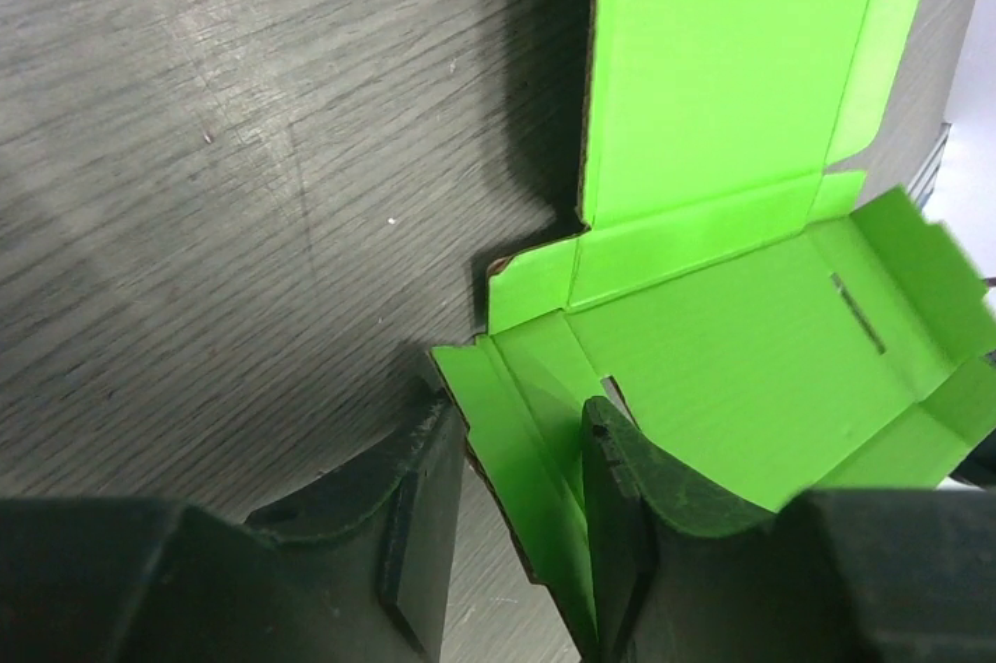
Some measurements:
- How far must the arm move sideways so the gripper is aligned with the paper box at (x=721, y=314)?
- Right by 65 mm
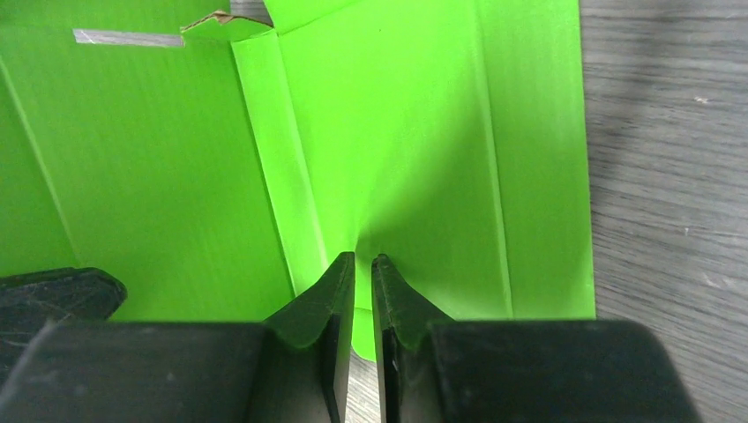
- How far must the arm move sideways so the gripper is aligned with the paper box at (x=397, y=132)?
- Right by 12 mm
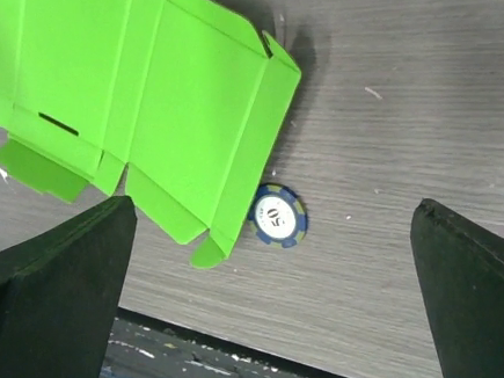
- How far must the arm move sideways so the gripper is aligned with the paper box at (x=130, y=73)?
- Left by 91 mm
